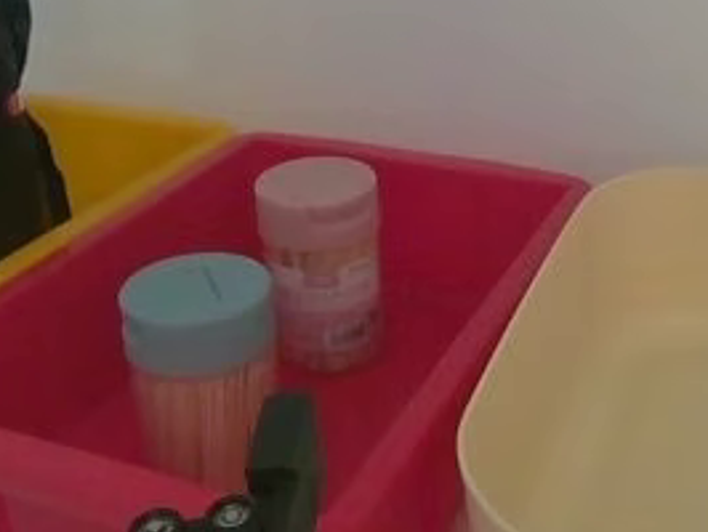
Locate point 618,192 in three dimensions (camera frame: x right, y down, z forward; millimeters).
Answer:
(111, -31, 428)

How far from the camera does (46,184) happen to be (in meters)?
0.50

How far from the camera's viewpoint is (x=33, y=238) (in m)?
0.50

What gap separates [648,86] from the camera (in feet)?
1.54

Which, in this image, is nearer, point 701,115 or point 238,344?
point 238,344

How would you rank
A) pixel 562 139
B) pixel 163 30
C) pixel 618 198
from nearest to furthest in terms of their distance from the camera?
pixel 618 198, pixel 562 139, pixel 163 30

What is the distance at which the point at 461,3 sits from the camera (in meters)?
0.49

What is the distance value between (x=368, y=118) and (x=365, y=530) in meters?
0.31

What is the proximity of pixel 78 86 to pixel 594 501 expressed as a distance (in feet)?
1.30

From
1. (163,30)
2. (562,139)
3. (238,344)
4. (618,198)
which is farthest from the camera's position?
(163,30)

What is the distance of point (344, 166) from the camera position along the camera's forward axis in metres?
0.44

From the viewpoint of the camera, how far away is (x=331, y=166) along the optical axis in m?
0.44

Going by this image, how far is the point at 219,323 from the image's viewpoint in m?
0.34

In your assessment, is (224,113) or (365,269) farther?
(224,113)

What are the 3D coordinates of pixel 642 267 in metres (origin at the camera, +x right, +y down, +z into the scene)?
(0.125, 0.001, 0.445)

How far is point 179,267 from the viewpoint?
1.202 ft

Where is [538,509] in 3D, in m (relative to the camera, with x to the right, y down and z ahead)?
(0.065, 0.084, 0.364)

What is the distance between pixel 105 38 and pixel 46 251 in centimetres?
22.3

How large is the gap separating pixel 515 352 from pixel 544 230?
0.271 ft

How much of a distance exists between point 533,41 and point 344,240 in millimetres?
148

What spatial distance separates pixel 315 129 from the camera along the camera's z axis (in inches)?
22.23

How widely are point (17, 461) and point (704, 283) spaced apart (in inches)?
11.21
